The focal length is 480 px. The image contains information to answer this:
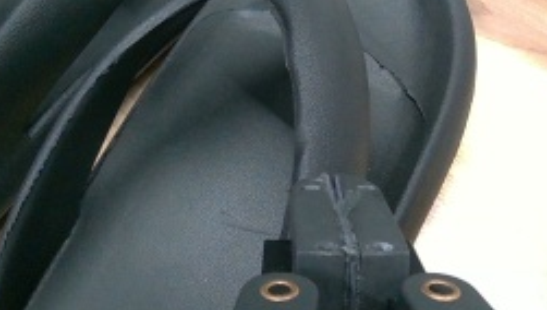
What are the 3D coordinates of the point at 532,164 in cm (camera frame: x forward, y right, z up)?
(16.6, 9.3, -0.4)

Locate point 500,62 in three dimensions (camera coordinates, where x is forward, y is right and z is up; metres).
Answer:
(0.189, 0.091, 0.037)

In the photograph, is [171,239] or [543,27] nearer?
[171,239]

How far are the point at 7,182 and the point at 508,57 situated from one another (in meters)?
0.196

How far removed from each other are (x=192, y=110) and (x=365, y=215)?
0.399 ft

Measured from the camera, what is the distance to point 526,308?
0.471ft

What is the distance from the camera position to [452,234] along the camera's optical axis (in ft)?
0.520

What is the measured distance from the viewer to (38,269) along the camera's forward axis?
0.168 metres

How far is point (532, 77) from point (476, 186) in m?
0.054

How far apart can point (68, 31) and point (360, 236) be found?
12.8 centimetres

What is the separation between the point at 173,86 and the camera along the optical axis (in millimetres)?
204

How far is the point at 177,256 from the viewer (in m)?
0.168

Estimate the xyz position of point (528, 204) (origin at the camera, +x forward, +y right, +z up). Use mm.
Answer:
(160, 89, -17)

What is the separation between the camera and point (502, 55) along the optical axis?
0.190 meters

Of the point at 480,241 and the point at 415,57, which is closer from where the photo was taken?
the point at 480,241

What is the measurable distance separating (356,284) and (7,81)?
0.134m

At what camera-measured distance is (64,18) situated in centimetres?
16.0

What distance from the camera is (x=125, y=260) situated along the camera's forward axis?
0.170 metres

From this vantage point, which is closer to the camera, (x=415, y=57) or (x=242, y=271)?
(x=242, y=271)

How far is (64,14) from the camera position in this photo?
0.522 ft

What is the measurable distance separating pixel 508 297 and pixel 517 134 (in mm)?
62
